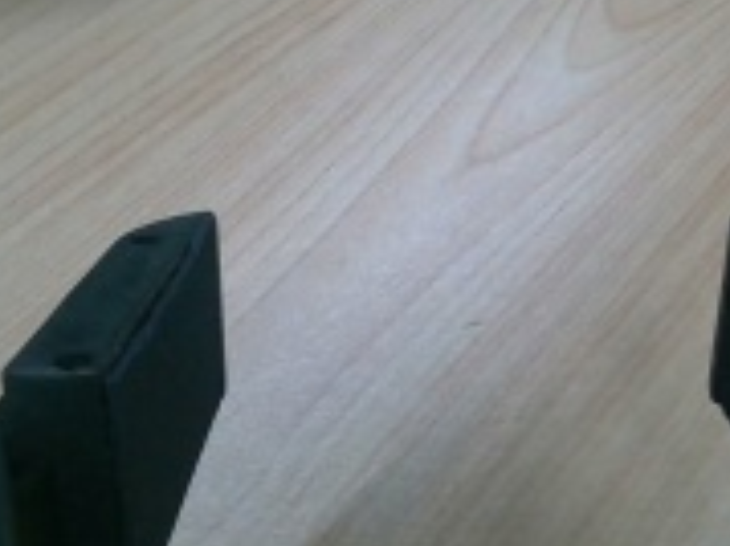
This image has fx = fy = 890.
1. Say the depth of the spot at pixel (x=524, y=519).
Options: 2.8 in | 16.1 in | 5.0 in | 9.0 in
5.0 in
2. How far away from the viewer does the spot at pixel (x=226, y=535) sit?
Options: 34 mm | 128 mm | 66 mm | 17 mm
128 mm
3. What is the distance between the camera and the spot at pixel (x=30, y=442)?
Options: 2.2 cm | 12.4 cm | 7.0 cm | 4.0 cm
7.0 cm
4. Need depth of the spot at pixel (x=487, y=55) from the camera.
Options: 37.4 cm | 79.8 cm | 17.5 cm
17.5 cm
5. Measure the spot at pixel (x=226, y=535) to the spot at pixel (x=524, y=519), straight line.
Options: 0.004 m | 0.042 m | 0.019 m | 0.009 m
0.042 m
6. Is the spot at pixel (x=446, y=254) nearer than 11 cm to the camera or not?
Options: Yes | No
No
